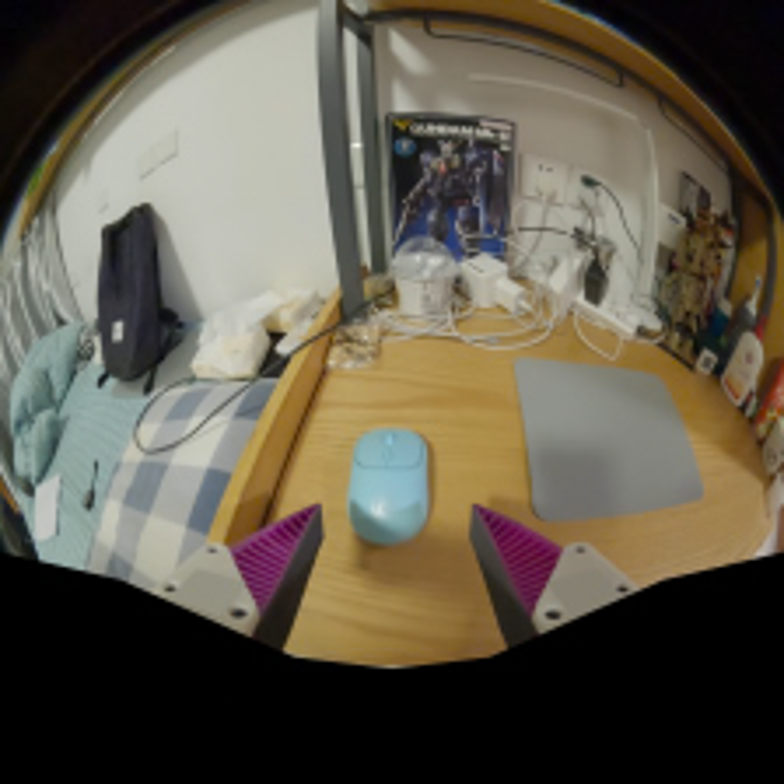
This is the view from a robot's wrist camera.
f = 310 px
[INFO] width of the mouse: 0.062 metres
